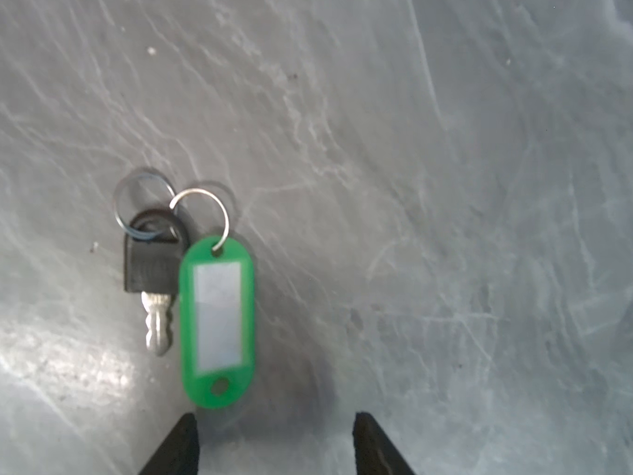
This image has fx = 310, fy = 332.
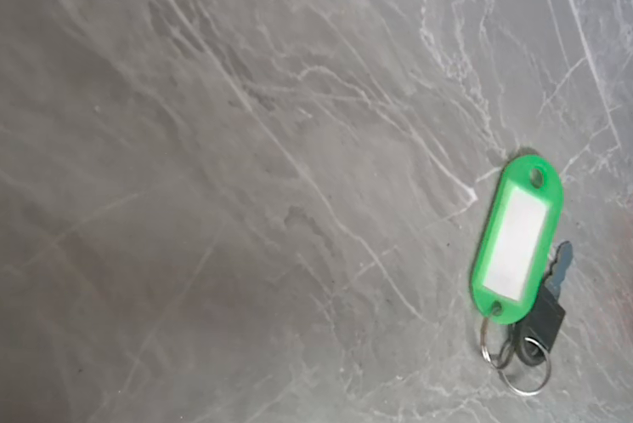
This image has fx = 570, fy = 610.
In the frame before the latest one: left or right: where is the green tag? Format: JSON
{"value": "left"}
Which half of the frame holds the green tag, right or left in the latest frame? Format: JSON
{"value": "right"}
